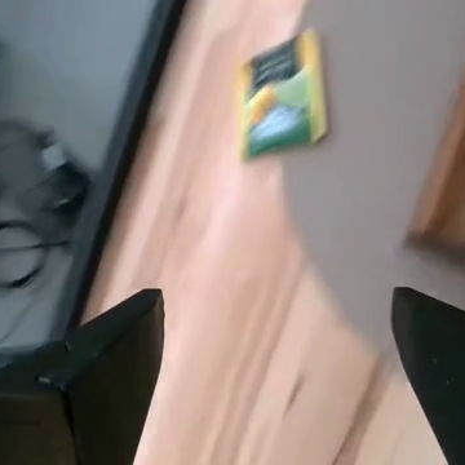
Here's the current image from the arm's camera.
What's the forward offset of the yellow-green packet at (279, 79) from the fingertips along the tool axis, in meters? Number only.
0.208

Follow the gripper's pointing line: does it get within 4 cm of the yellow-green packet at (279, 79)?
No

